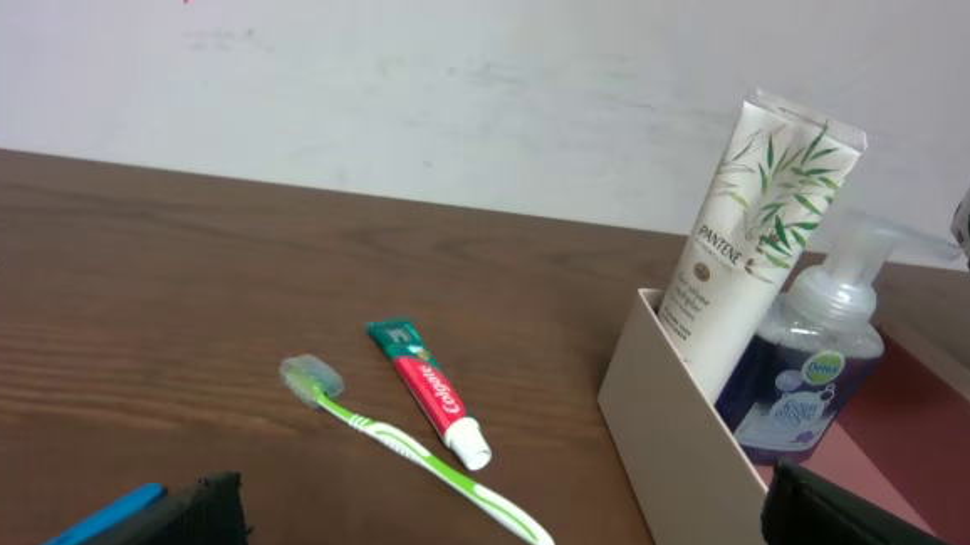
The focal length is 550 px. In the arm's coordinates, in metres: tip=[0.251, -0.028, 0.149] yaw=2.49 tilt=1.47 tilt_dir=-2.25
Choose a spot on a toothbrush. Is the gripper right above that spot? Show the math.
Toothbrush: pixel (415, 453)
Spot straight below the gripper: below the picture
Gap right in the picture ≈ -0.010 m
Gap up in the picture ≈ 0.146 m
Picture right, in the arm's axes = (cos(yaw), sin(yaw)) = (cos(2.49), sin(2.49)) = (-0.795, 0.606)
Picture up, in the arm's axes = (-sin(yaw), cos(yaw)) = (-0.606, -0.795)
Move = gap right × picture right + gap up × picture up = -0.010 × (-0.795, 0.606) + 0.146 × (-0.606, -0.795) = (-0.081, -0.122) m
New position = tip + move = (0.251, -0.028) + (-0.081, -0.122) = (0.170, -0.150) m
Length of the move = √((-0.081)² + (-0.122)²) = 0.146 m
Lined up (within 0.02 m)? 0.146 ≥ 0.02, so no
